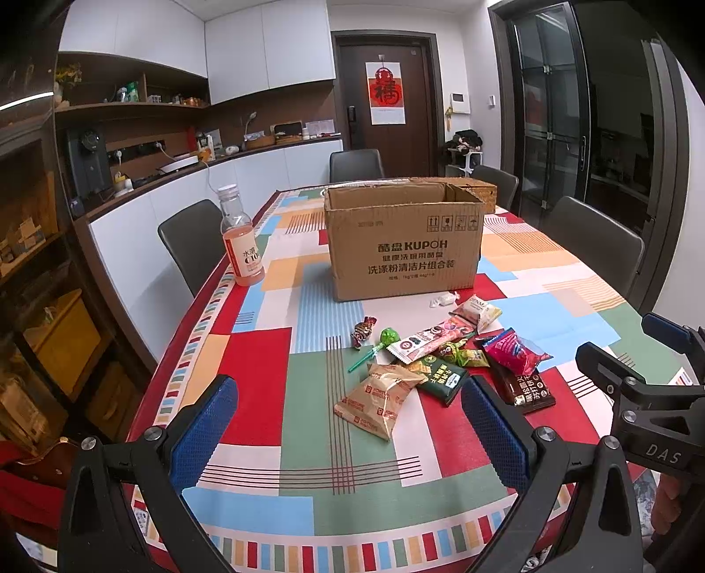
- Would you say the worktop at (x=308, y=494) sits under 40 centimetres away from the camera? (Y/N)
- Y
- How far off is the dark green packet at (x=443, y=378) from whoever took this picture?
- 27.4 centimetres
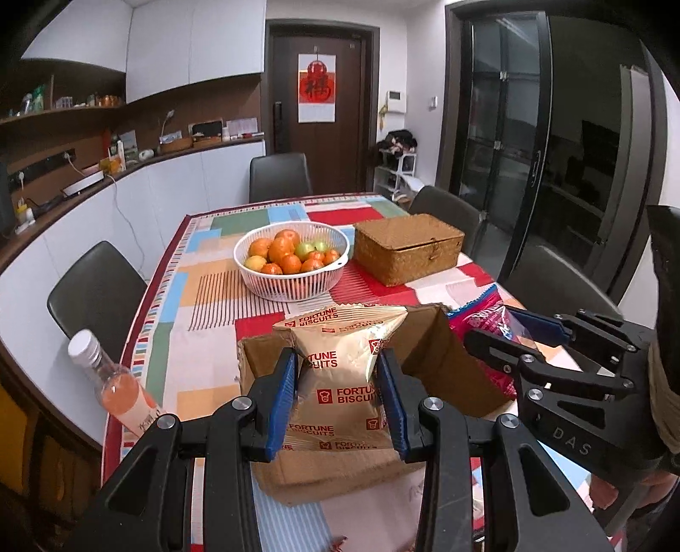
- Would you say the pink bag at (x=480, y=322) sits under 30 centimetres away from the camera? (Y/N)
- Y
- How far off is point (x=187, y=149) from whoever took this picture?
- 143.9 centimetres
